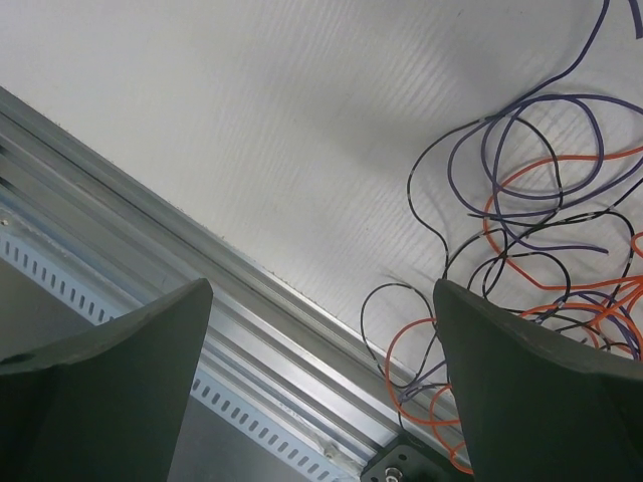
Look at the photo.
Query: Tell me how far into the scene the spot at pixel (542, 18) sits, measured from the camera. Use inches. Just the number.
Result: 7.4
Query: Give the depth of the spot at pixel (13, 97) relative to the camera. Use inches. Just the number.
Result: 11.8
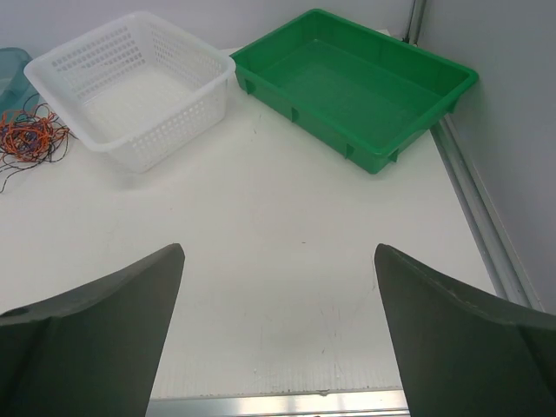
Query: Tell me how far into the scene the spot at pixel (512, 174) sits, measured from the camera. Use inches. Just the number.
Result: 18.8
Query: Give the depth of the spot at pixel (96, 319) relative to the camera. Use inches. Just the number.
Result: 3.2
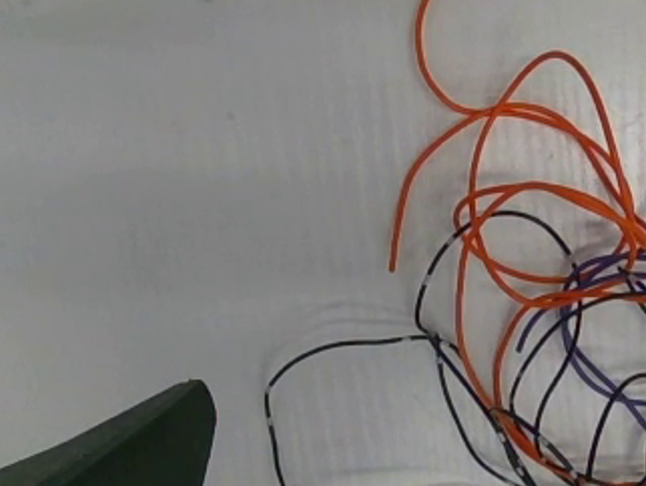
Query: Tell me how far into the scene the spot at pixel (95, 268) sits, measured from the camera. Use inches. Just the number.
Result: 9.8
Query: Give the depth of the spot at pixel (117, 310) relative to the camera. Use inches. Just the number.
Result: 9.8
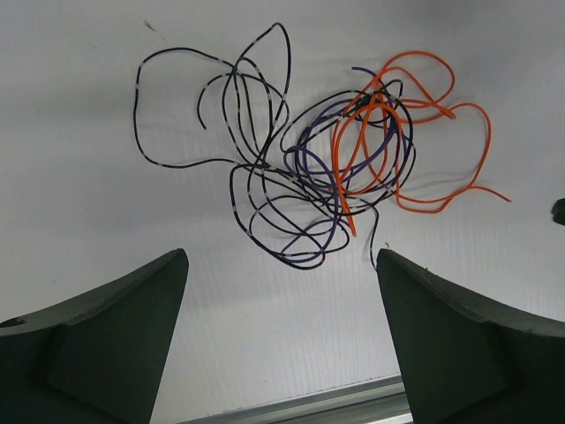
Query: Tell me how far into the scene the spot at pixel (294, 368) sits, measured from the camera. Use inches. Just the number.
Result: 10.3
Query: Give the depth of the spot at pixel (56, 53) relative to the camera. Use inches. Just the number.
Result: 7.7
